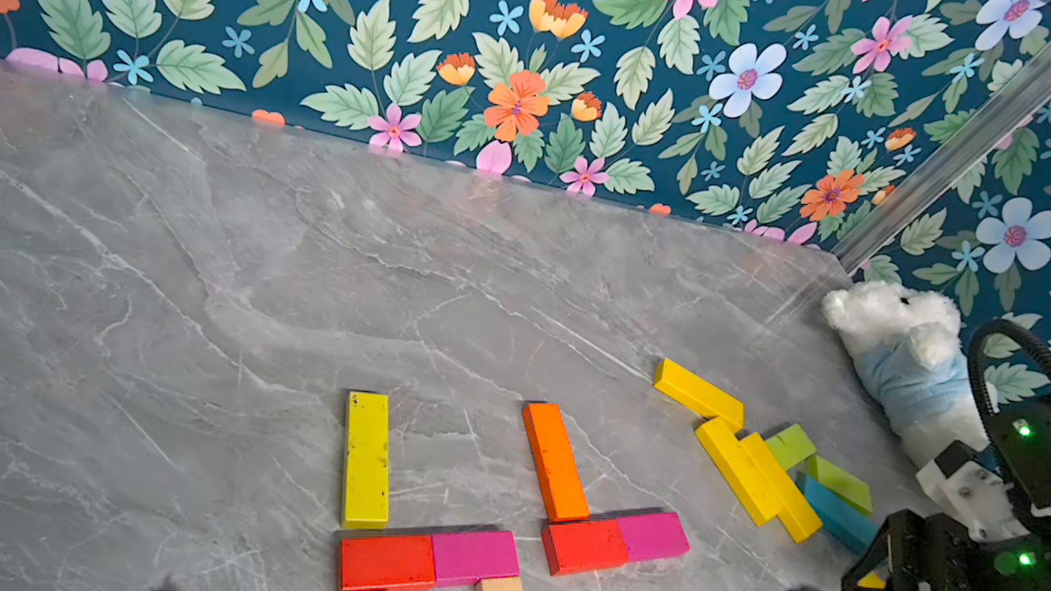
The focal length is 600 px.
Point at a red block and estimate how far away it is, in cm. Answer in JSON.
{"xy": [391, 562], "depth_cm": 38.0}
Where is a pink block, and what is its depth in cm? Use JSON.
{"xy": [475, 555], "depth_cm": 40.5}
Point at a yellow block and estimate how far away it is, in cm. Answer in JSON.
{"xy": [679, 382], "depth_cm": 58.7}
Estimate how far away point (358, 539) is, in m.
0.395
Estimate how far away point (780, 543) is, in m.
0.526
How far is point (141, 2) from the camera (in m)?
0.535
